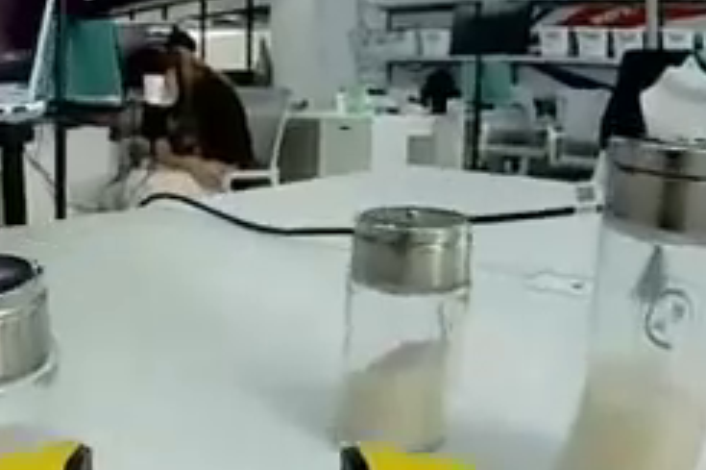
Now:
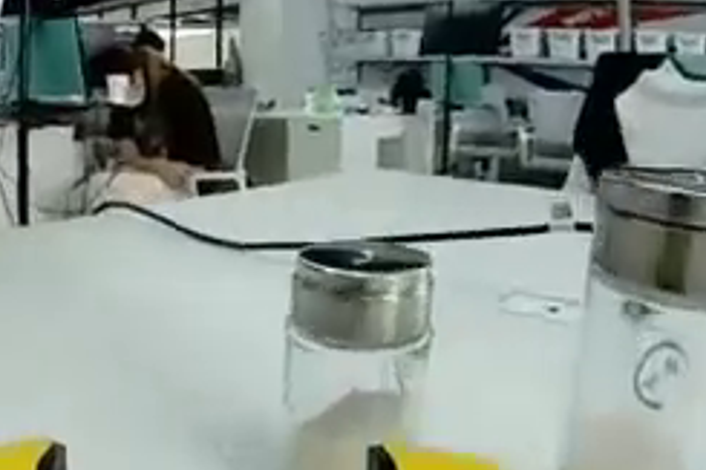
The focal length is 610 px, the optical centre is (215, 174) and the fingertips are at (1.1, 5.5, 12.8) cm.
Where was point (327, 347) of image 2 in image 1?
[382, 292]
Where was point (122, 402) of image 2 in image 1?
[177, 369]
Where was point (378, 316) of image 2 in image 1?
[425, 265]
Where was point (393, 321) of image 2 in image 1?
[438, 269]
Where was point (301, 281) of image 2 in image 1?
[358, 235]
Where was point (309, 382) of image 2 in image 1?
[366, 327]
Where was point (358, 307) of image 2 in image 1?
[407, 257]
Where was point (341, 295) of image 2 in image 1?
[393, 247]
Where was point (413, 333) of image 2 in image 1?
[456, 281]
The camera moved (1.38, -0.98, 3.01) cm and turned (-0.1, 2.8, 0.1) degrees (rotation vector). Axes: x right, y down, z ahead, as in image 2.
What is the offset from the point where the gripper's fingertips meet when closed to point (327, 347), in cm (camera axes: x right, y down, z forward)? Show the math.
Same point in image 1: (382, 292)
Lens distortion: small
With the camera's turn undone = (382, 292) rotated by (0.1, -2.8, -0.1) degrees = (351, 289)
Parallax in y = 289 - 347 = -58 px
Pixels from centre = 289 - 174 = 115 px
Depth = (focal length * move down - pixels from centre * move ahead) / parallax = (610 * (-0.98) - 115 * 3.01) / (-58) = (-597.8 - 346.15) / (-58) = -943.95 / (-58) = 16.3 cm
Right of the camera: about 3.1 cm
Down from the camera: about 4.8 cm
Offset = (right, down, depth) - fingertips = (3.1, 4.8, 16.3) - (1.1, 5.5, 12.8) = (2.0, -0.7, 3.5) cm
Between the fingers? no
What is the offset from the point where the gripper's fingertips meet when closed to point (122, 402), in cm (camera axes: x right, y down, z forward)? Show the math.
Same point in image 1: (177, 369)
Lens distortion: too large to triangulate
Estimated depth: about 26.4 cm
Right of the camera: about -4.3 cm
Down from the camera: about 10.5 cm
Offset = (right, down, depth) - fingertips = (-4.3, 10.5, 26.4) - (1.1, 5.5, 12.8) = (-5.4, 5.0, 13.6) cm
Between the fingers? no
